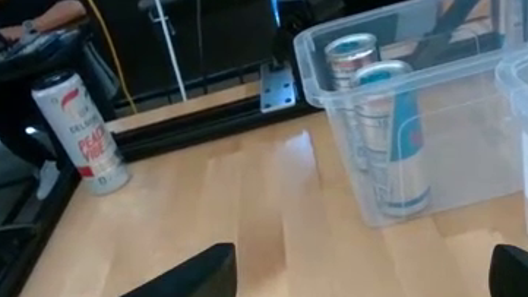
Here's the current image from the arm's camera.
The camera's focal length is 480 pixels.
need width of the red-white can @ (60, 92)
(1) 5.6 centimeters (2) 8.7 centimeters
1
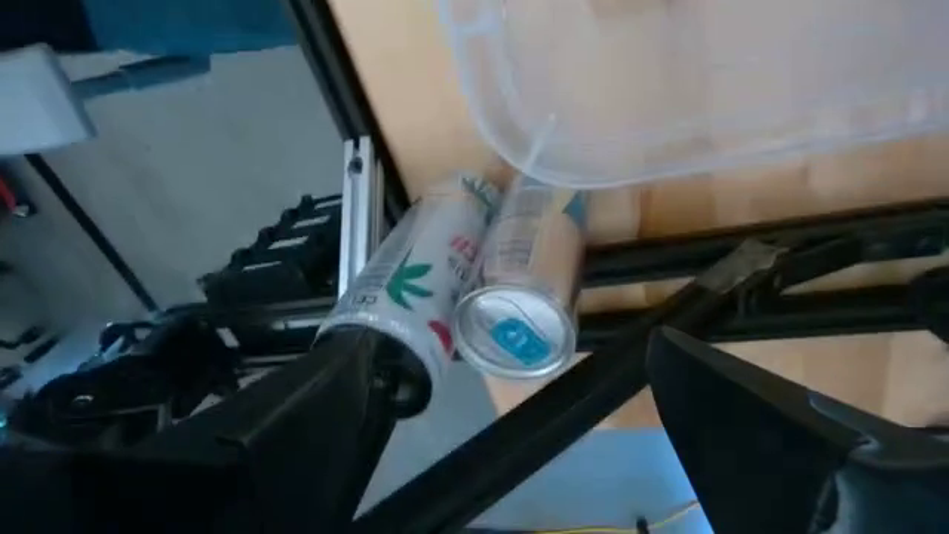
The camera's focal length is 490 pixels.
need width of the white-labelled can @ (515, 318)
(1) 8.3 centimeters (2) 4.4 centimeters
2
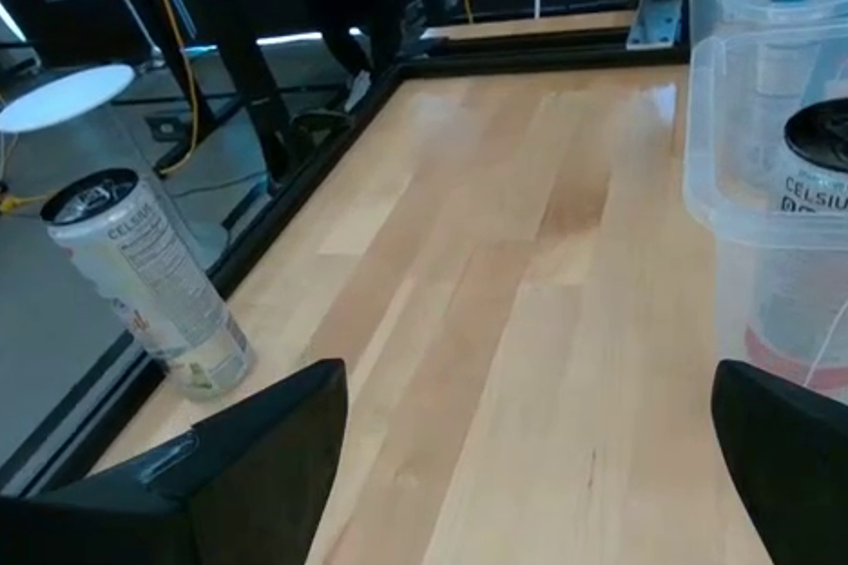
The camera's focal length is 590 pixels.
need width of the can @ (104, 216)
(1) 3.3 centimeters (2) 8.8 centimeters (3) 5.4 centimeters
3
